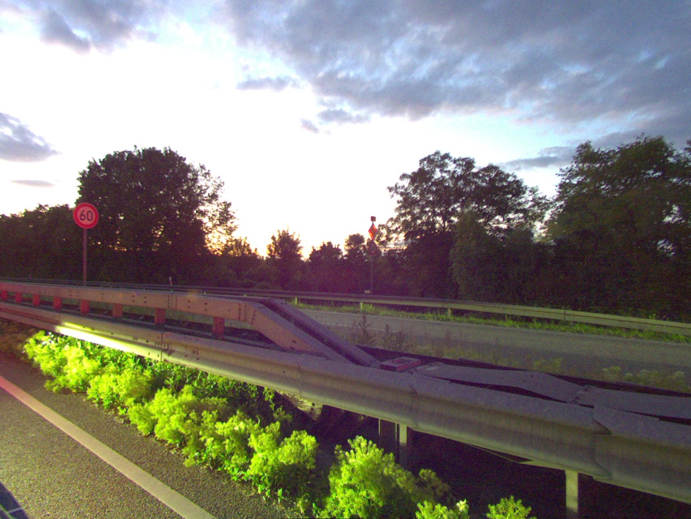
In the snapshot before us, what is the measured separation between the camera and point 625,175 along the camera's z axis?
14.6 metres

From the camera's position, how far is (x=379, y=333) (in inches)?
453

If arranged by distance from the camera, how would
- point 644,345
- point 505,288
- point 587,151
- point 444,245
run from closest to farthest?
1. point 644,345
2. point 587,151
3. point 505,288
4. point 444,245

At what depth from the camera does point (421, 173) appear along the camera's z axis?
3310 cm

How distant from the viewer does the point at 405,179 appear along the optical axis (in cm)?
3591

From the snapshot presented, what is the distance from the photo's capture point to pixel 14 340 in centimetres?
685

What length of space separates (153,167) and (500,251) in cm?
2715

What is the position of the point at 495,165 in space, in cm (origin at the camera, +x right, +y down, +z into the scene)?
(1129, -689, 3334)

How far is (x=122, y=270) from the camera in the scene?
127 feet

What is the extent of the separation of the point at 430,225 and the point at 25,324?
27.2m

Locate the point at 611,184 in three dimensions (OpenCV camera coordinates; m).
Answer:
(9.53, -2.62, 16.04)

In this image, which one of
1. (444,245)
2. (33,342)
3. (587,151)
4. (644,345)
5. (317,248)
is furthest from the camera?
(317,248)

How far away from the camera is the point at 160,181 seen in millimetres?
34438

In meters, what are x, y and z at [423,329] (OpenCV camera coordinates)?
(2.22, 1.96, 12.57)

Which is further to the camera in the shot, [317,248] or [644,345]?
[317,248]

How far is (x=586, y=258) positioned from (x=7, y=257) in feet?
237

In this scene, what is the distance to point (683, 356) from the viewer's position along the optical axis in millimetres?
8986

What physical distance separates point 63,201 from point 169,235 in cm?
2871

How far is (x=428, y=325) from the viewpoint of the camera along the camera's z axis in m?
14.1

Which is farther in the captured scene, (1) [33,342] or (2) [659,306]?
(2) [659,306]

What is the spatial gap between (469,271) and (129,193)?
26.7 m

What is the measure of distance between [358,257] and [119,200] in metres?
19.8
